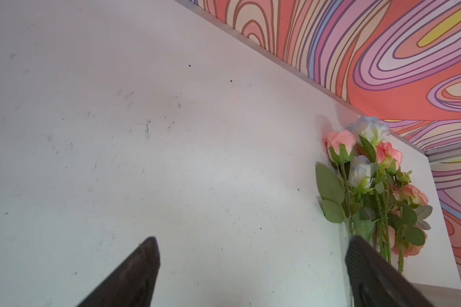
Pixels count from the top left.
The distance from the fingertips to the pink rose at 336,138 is 37 centimetres.
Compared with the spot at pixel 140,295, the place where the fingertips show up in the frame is higher.
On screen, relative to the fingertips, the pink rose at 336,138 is higher.
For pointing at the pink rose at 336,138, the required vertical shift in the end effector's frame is down.
